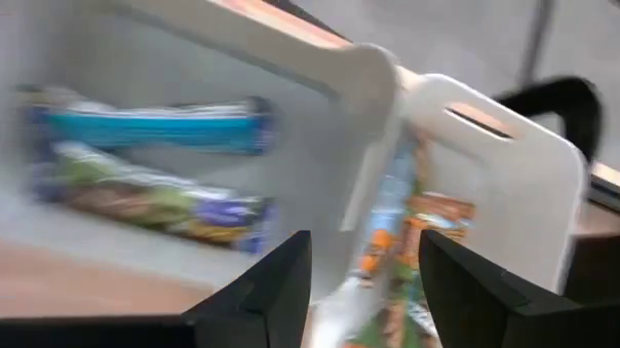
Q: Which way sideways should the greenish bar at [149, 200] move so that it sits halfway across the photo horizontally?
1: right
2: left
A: 1
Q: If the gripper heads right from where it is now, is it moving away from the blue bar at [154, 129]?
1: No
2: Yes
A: 2
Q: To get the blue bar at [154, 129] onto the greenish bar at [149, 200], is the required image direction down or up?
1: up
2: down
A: 2
